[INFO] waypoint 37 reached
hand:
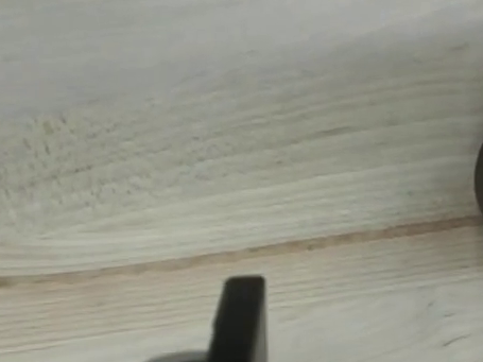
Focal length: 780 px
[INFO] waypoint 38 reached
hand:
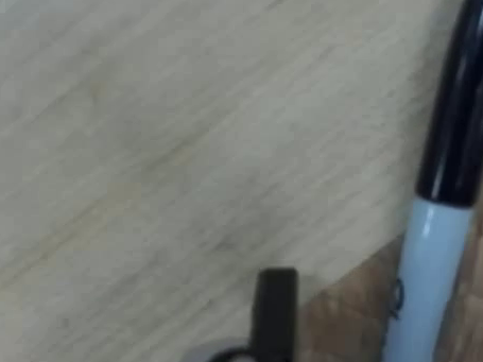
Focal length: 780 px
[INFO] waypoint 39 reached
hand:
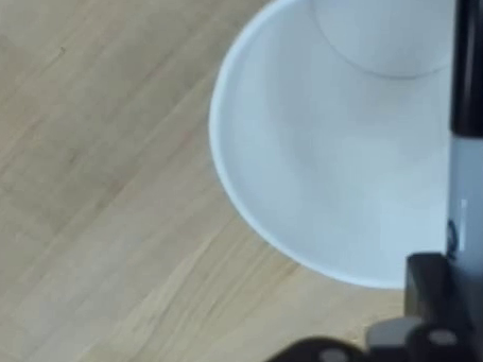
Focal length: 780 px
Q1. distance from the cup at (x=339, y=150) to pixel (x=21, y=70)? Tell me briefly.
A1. ~14.0 cm

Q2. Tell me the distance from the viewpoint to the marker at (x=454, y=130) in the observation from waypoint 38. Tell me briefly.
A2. That's 14.8 cm.

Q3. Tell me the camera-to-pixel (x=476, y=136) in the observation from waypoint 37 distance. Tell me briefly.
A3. Estimated at 26.4 cm.

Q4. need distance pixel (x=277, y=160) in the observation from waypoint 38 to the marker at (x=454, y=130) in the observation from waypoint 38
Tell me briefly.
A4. approx 3.7 cm

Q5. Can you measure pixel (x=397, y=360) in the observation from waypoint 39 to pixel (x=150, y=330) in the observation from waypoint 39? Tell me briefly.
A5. About 28.1 cm.

